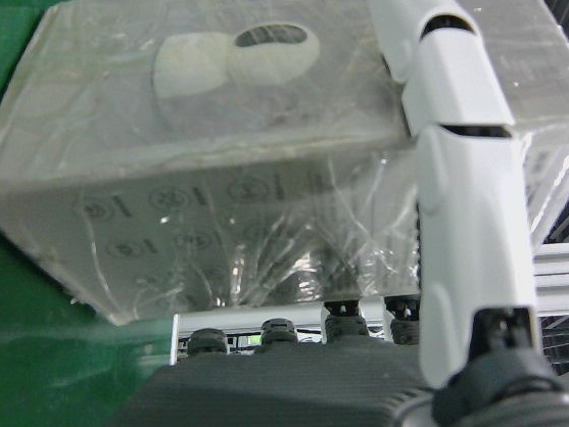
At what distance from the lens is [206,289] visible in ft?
0.565

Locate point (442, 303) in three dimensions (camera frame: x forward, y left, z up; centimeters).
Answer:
(7.9, -2.6, -1.5)

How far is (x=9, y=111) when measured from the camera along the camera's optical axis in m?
0.142

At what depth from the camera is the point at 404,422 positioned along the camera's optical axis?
0.082 m

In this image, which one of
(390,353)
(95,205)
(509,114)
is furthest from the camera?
(95,205)

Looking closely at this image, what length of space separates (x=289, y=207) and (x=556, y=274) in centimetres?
38.4

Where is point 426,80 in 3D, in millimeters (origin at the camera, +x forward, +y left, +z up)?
(92, -28, 26)

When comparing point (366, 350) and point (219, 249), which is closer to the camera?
point (366, 350)

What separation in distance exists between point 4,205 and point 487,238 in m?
0.122

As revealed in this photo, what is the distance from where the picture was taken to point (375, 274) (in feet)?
0.547

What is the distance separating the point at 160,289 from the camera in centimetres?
17.1

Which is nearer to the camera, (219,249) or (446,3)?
(446,3)

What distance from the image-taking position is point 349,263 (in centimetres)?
16.2

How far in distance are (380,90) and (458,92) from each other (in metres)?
0.040

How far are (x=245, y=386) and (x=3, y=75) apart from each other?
0.122 metres

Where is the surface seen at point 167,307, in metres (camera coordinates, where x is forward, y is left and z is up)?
(0.182, 0.045, -0.036)

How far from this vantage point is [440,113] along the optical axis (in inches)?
3.41

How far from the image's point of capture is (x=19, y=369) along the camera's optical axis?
13.9 centimetres

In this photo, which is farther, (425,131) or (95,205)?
(95,205)

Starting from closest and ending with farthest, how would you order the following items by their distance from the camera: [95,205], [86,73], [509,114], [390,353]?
[509,114] → [390,353] → [95,205] → [86,73]

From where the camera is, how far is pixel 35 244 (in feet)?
0.474

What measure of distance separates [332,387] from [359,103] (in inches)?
2.88
